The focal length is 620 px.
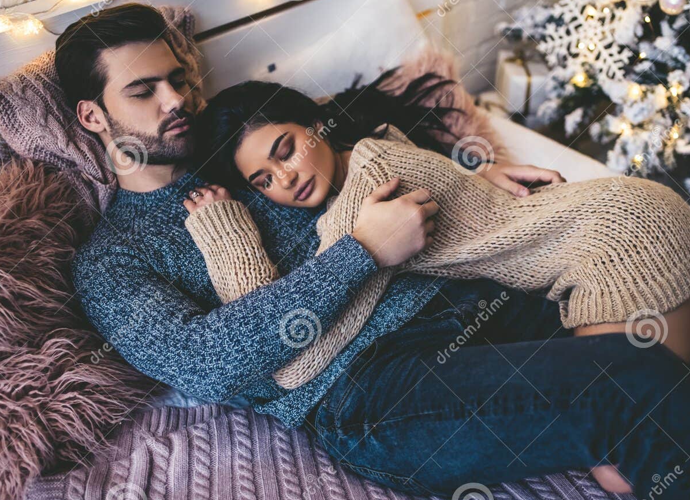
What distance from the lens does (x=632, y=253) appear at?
37.6 inches

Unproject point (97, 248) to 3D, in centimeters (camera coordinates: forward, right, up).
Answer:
(108, -42, 0)

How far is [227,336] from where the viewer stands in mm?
949

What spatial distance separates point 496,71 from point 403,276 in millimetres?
1277

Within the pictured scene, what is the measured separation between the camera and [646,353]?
0.83 meters

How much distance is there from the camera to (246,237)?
1.07 m

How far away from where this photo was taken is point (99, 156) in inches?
46.7

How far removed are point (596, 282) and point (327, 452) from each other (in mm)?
529

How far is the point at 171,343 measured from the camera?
97 centimetres

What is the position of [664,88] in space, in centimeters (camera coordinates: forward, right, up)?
(162, 86, 43)

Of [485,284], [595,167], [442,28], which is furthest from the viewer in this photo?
[442,28]

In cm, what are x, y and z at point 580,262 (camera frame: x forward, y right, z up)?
(101, 39, -2)

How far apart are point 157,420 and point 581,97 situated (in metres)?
1.45

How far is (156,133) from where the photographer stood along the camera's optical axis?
3.77 feet

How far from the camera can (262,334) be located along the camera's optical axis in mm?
945

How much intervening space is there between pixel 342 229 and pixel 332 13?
74cm

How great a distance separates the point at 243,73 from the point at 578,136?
1.10 metres

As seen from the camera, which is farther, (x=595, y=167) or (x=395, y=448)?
(x=595, y=167)

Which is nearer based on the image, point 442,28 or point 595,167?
point 595,167

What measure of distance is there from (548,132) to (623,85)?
0.49m

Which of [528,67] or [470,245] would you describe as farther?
[528,67]

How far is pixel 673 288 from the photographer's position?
95 cm

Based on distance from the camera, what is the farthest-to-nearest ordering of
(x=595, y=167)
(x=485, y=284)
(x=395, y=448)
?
(x=595, y=167), (x=485, y=284), (x=395, y=448)
